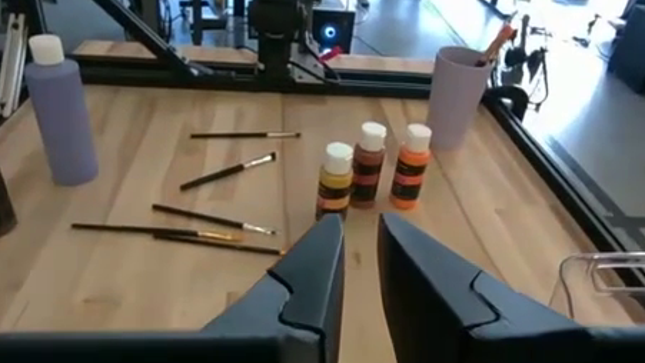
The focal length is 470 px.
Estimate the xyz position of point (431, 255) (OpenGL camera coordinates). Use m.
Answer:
(0.019, -0.013, -0.084)

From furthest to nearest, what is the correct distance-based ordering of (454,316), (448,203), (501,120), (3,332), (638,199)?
(638,199) → (501,120) → (448,203) → (3,332) → (454,316)

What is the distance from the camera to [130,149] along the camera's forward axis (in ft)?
1.946

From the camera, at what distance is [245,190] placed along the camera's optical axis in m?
0.547

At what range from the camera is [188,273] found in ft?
1.439

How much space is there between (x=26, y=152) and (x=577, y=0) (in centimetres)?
513.4

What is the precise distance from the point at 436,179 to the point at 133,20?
0.493m

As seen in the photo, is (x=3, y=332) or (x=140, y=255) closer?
(x=3, y=332)

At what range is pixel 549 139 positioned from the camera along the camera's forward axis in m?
2.463

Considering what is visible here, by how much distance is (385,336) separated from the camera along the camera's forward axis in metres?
0.404

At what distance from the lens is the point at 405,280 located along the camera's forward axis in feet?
0.296

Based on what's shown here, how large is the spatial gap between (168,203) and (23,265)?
14.5 centimetres

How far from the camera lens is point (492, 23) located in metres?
3.849

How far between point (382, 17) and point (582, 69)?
1.560 metres

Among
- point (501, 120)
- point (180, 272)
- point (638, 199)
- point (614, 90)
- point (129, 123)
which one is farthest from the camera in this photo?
point (614, 90)

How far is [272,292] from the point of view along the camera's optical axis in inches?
2.72

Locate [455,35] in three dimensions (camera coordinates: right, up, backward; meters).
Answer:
(1.012, 1.115, -3.462)

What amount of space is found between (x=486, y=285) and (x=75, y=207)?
51.3 cm

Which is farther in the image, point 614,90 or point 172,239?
point 614,90

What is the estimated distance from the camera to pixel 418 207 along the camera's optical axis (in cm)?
55.3

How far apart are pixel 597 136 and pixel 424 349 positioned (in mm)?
2904

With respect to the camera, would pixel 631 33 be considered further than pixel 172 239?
Yes

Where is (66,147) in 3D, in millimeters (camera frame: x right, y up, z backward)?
(-275, 36, -495)
